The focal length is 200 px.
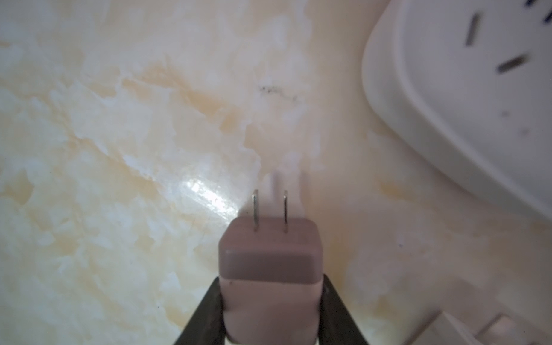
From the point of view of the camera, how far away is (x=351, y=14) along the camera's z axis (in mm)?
82

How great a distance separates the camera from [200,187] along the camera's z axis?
0.330 feet

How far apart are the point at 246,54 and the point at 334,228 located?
86 mm

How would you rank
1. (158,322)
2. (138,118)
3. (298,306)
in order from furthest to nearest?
(158,322) > (138,118) > (298,306)

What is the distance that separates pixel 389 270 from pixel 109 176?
0.493ft

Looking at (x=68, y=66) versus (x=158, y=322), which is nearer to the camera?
(x=68, y=66)

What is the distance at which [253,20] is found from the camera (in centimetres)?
8.5

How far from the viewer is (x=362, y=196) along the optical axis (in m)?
0.095

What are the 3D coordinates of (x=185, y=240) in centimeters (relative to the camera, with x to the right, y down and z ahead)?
(-4.9, 3.4, 10.6)

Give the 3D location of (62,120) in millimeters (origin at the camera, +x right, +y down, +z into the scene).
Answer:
(-109, -25, 100)

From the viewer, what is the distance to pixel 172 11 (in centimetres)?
8.7

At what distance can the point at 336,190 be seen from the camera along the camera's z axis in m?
0.095

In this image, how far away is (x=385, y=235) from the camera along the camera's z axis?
9.7 cm

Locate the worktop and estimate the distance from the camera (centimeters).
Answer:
(109, 149), 10.1 centimeters

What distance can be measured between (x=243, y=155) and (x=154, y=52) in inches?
2.36

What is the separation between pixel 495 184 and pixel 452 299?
6.9 cm

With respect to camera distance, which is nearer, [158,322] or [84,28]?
[84,28]

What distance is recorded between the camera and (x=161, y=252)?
0.357 ft

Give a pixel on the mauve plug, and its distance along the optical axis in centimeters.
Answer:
(269, 252), 7.4 centimeters
